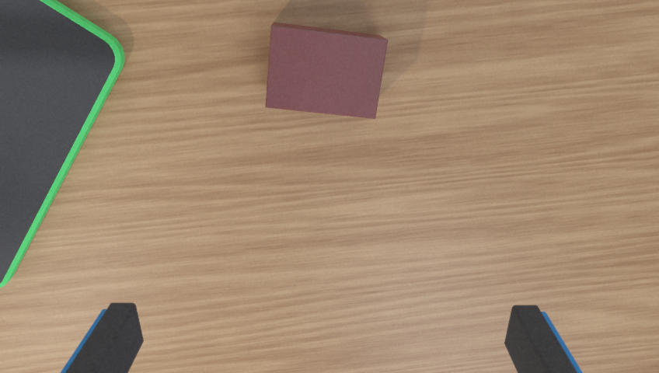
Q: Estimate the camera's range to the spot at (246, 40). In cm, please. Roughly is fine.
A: 21
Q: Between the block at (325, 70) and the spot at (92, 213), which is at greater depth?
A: spot at (92, 213)
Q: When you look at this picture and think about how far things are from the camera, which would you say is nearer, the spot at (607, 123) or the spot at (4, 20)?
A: spot at (4, 20)
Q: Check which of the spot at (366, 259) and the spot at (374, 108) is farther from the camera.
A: spot at (366, 259)
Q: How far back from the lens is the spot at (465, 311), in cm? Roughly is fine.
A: 28
